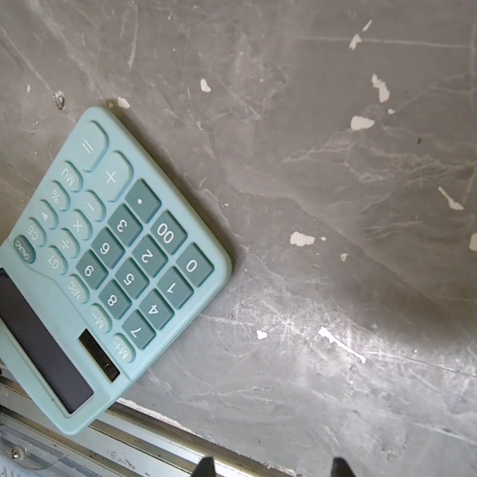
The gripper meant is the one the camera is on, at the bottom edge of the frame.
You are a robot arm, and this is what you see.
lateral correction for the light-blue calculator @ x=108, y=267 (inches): 3.6 to the left
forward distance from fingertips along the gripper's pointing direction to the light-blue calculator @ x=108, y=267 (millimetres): 112
